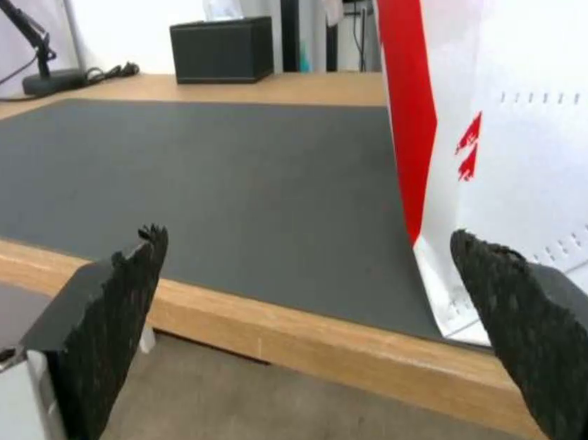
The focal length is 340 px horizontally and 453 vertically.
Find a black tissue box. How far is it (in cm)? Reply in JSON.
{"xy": [213, 51], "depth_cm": 73.1}
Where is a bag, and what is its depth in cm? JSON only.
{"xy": [503, 72], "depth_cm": 15.7}
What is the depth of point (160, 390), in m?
1.228
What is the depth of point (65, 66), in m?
0.985
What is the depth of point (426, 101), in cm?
18.6
